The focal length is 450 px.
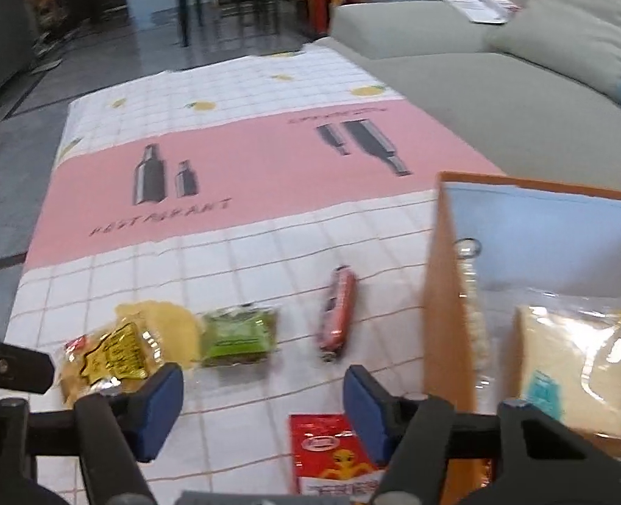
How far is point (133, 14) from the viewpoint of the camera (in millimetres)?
4086

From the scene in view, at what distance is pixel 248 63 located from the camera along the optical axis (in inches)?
38.90

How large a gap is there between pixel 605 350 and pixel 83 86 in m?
2.926

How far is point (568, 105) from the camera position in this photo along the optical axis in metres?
0.729

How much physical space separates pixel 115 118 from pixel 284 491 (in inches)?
29.43

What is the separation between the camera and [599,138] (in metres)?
0.629

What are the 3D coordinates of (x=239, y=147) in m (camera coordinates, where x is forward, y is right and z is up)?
(0.628, -0.099, 0.149)

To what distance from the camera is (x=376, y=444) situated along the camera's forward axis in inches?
3.71

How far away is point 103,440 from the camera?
0.227ft

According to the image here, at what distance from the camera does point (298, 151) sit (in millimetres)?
610

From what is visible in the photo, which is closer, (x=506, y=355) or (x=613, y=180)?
(x=506, y=355)

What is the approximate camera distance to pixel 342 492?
0.247m

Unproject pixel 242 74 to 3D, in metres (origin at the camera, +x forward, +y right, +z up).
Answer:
(0.919, -0.139, 0.382)

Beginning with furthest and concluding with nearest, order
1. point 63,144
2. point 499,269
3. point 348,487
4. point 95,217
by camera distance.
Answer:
point 63,144 > point 95,217 > point 499,269 > point 348,487

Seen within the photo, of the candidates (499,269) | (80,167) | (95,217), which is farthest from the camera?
(80,167)

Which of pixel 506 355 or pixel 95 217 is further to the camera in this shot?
pixel 95 217

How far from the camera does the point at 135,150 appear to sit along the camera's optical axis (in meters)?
0.645

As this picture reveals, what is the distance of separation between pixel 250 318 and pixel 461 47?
1054 millimetres

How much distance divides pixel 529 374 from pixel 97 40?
15.324 ft

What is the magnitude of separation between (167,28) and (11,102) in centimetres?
178.7

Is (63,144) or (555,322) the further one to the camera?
(63,144)

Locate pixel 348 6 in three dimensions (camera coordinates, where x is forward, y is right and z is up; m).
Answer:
(1.150, 0.119, 0.689)

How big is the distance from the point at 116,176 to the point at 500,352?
1.712 feet
